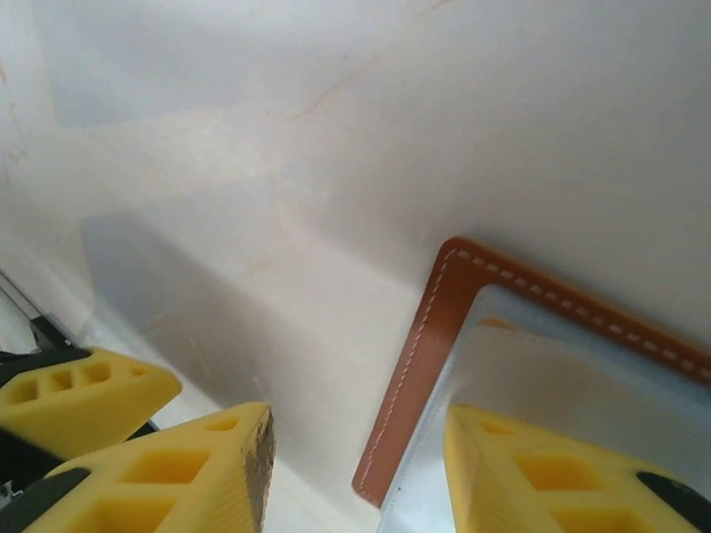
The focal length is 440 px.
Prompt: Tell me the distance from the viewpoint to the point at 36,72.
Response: Around 20.8 cm.

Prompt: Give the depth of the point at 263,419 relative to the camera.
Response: I'd estimate 8.4 cm.

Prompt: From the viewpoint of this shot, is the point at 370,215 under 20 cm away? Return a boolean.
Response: True

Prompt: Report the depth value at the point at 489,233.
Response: Around 9.4 cm.

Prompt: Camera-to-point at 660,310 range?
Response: The point at 660,310 sits about 7.8 cm away.

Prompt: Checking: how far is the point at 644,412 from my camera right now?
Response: It's 8.3 cm away.

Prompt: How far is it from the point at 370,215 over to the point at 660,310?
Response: I get 6.5 cm.

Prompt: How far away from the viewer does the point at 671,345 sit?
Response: Depth: 7.8 cm.

